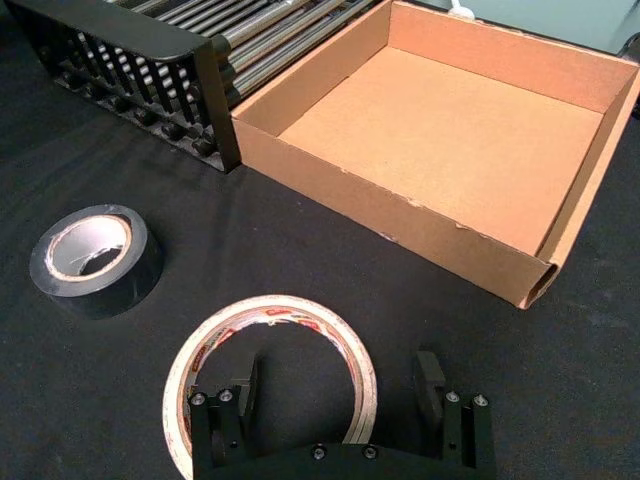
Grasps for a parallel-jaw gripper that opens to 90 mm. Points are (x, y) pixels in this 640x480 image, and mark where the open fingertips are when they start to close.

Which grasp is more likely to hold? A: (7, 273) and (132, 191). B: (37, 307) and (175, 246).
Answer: B

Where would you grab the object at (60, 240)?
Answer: [[35, 315], [168, 224]]

